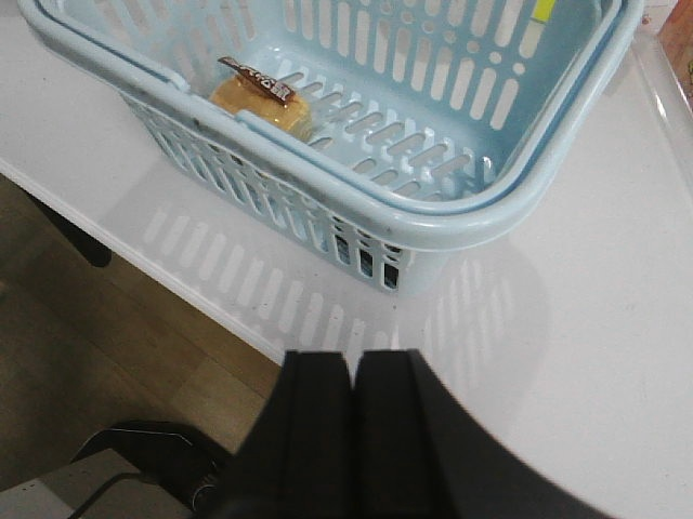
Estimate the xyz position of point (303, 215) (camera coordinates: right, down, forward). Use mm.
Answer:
(-26, -21, 349)

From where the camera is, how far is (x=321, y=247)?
0.398m

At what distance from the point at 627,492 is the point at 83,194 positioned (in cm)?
46.7

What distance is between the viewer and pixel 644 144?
18.42 inches

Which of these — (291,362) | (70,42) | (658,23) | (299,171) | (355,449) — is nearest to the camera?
(355,449)

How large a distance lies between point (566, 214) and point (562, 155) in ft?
0.691

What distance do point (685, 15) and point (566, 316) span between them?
0.293 m

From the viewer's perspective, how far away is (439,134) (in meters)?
0.467

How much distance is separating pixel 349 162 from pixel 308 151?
0.214m

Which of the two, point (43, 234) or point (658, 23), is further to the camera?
point (43, 234)

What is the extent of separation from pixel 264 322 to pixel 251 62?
0.250 meters

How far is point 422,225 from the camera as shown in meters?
0.228

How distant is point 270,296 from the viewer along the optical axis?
0.413 metres

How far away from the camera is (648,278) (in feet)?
1.358

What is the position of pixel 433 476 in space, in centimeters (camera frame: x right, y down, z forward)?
(1.3, 3.2, 7.5)

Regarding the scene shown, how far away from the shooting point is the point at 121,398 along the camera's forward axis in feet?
3.870

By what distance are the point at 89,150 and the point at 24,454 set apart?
3.116 feet

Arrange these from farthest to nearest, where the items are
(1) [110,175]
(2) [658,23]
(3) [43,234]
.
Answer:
(3) [43,234]
(2) [658,23]
(1) [110,175]

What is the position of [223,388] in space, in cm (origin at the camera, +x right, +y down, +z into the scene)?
(-26.4, 31.3, 118.3)

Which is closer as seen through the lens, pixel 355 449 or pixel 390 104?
pixel 355 449

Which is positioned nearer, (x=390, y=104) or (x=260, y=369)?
(x=390, y=104)

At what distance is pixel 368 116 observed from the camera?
478 mm

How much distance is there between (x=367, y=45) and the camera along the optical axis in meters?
0.456
